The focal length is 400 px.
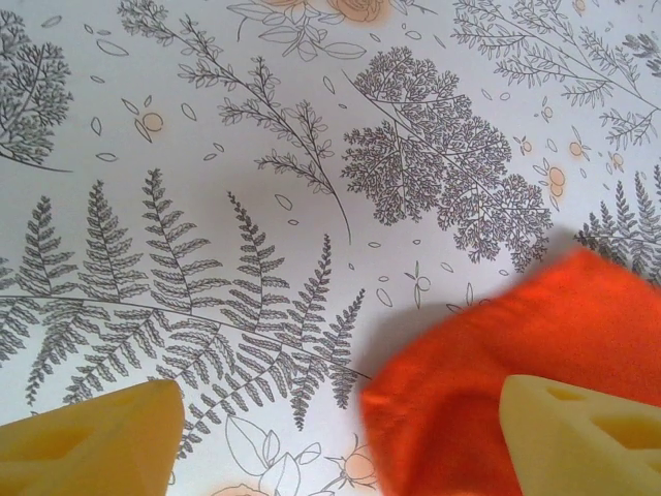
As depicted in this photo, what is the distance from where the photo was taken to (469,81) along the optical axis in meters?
0.210

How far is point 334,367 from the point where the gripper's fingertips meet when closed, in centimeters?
7.3

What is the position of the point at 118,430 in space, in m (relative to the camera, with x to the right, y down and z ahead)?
(-0.037, 0.031, 0.069)

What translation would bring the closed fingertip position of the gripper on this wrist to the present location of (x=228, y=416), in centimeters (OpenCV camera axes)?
(-4.1, 2.9, 5.6)

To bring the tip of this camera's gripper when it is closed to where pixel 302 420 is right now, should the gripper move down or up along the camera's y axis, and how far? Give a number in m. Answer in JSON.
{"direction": "down", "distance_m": 0.033}

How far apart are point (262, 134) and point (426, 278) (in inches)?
3.79

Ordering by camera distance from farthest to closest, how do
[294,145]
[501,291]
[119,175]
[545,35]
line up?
1. [545,35]
2. [501,291]
3. [294,145]
4. [119,175]

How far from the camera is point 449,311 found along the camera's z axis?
0.613 ft

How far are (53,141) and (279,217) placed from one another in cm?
8.6

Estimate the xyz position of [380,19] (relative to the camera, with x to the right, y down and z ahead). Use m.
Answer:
(0.023, -0.113, 0.196)

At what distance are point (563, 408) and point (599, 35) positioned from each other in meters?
0.270

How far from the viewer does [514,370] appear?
0.180 m

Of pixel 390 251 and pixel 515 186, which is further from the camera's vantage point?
pixel 515 186

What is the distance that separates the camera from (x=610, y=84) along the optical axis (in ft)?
0.809

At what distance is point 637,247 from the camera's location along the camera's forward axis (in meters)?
0.234

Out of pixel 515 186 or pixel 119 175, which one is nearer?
pixel 119 175

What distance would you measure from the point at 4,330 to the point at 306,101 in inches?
5.54

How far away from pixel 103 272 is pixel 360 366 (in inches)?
4.16

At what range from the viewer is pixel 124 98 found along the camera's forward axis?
0.501ft

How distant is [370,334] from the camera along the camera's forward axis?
17.3 cm

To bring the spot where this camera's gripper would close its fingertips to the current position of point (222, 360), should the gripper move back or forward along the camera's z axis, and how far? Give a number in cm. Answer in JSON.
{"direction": "forward", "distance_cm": 5.8}

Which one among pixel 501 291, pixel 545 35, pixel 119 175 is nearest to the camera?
pixel 119 175

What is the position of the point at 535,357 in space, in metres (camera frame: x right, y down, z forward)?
(0.093, 0.050, 0.185)

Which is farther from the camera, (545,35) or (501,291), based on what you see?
(545,35)

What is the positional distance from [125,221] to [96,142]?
0.103 ft

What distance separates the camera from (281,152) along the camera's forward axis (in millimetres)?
171

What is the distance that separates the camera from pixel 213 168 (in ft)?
0.526
